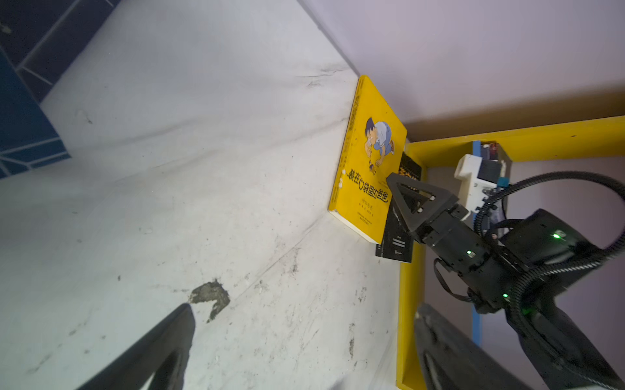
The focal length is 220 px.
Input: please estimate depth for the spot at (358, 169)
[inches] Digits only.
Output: 12.3
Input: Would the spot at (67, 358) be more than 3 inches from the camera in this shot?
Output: yes
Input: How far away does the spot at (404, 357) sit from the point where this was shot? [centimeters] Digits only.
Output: 48.6
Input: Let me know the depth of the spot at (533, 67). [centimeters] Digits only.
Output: 33.7
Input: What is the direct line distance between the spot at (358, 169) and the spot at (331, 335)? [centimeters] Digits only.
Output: 20.8
